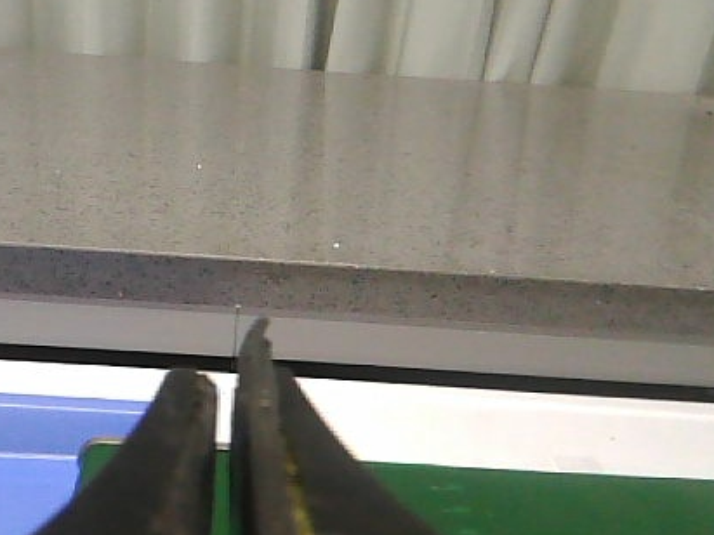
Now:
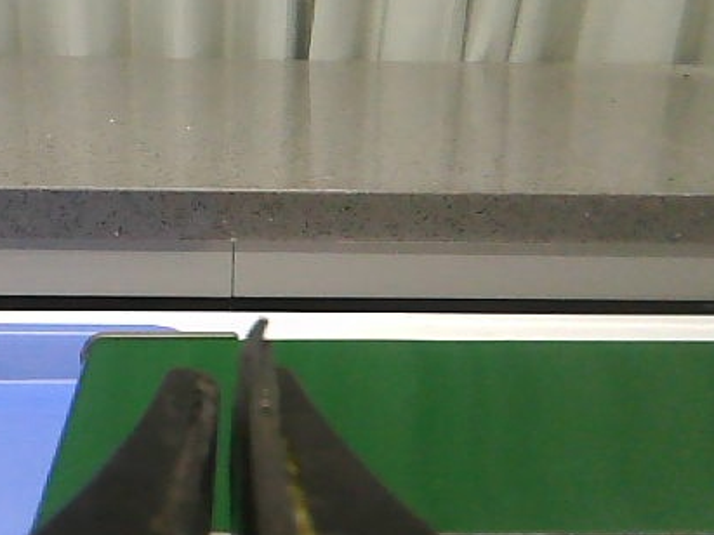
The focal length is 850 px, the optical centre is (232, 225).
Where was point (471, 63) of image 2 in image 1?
[492, 83]
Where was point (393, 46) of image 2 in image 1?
[413, 58]
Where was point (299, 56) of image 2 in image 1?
[316, 65]
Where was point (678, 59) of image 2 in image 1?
[702, 89]
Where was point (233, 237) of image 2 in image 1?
[238, 303]
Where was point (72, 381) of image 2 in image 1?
[68, 457]
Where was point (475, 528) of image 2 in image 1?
out of view
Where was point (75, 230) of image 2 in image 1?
[79, 288]
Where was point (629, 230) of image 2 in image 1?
[639, 319]
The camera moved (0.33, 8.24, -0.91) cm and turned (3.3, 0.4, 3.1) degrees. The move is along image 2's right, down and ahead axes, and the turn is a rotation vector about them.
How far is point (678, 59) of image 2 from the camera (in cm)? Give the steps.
Same point in image 1: (702, 89)
Lens distortion: small
With the camera's turn undone = (702, 89) rotated by (-3.3, -0.4, -3.1) degrees = (684, 115)
Shift in y = 115 - 59 = 56 px
Pixels from centre = 115 - 225 = -110 px
Depth = (focal length · move down - pixels from centre · move ahead) / shift = (850 · 8.24 - (-110) · (-0.91)) / 56 = (7004 - 100.1) / 56 = 6903.9 / 56 = 123.3 cm
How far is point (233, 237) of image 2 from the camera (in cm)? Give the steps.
Same point in image 1: (238, 303)
Lens distortion: small
With the camera's turn undone = (238, 303) rotated by (-3.3, -0.4, -3.1) degrees = (238, 352)
Shift in y = 352 - 237 = 115 px
Pixels from centre = 352 - 225 = 127 px
Depth = (focal length · move down - pixels from centre · move ahead) / shift = (850 · 8.24 - 127 · (-0.91)) / 115 = (7004 - (-115.57)) / 115 = 7119.57 / 115 = 61.9 cm
